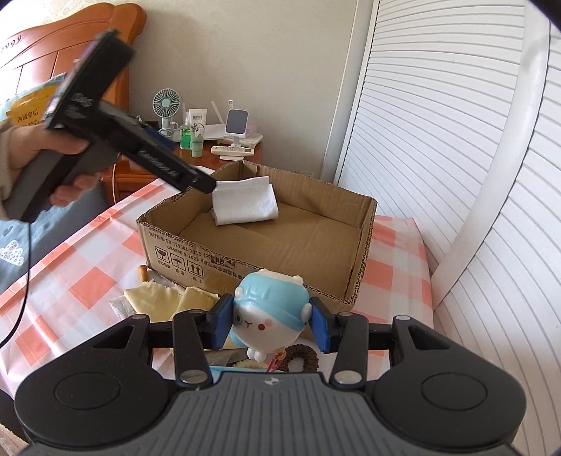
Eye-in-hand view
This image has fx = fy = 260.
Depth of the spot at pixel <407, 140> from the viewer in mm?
The distance between the lens and the spot at pixel <407, 140> is 547 mm.
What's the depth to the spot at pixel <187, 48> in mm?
The spot at pixel <187, 48> is at a depth of 759 mm.
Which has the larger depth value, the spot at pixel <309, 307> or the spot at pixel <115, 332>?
Ranking the spot at pixel <309, 307> and the spot at pixel <115, 332> by depth, the farther comes out as the spot at pixel <309, 307>.
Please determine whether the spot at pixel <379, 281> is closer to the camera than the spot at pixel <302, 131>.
Yes.
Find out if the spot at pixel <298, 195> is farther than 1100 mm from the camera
No.
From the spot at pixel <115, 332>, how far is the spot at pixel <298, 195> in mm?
The segment joining the spot at pixel <115, 332> and the spot at pixel <298, 195> has a length of 414 mm.
